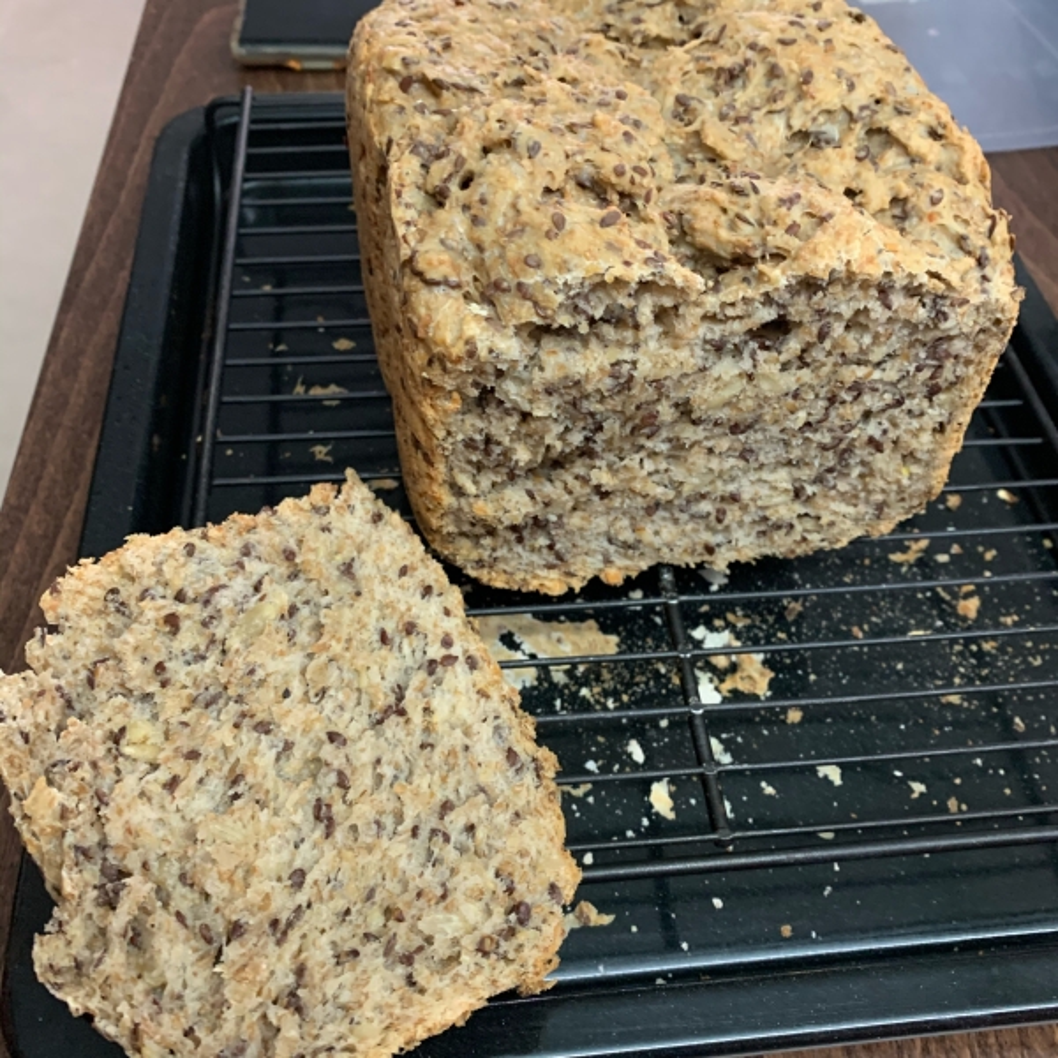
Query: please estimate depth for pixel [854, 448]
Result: 12.7 in.
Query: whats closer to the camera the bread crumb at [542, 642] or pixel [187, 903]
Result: Pixel [187, 903].
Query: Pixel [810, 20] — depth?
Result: 12.5 in.
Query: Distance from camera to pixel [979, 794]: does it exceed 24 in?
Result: No.
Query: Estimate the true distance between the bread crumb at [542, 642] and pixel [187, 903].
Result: 4.2 in.
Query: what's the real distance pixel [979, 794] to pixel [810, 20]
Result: 6.6 in.
